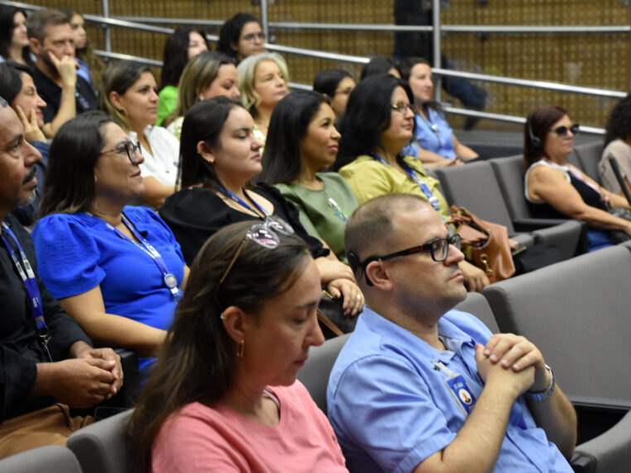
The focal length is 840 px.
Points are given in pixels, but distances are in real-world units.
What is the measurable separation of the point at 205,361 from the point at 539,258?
262 centimetres

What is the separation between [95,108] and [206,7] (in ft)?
9.07

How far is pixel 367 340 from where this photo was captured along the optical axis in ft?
5.73

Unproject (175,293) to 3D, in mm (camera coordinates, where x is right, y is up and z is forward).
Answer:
(-399, -163, 2402)

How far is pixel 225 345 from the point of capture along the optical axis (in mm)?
1387

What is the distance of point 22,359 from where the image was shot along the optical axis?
1.85 m

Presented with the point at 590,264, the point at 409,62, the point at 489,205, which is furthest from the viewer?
the point at 409,62

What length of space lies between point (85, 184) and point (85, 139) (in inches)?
5.0

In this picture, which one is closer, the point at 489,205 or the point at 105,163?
the point at 105,163

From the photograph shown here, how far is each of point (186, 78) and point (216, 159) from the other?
1594 millimetres

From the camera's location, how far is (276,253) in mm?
1382

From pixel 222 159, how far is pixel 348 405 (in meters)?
1.33

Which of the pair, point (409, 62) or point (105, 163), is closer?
point (105, 163)

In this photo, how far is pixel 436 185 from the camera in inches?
154

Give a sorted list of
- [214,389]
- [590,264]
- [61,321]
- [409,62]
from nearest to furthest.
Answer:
1. [214,389]
2. [61,321]
3. [590,264]
4. [409,62]

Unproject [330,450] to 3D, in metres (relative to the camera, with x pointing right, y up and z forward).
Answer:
(0.03, -0.38, 1.51)

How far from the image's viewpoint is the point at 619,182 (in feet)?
16.4

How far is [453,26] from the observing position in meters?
6.44

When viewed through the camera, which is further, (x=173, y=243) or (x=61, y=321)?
(x=173, y=243)

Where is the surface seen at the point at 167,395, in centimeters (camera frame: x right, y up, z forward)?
(-24, -25, 134)

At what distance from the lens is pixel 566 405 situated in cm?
188

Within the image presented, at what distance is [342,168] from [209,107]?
919mm

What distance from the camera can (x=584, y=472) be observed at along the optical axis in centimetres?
182
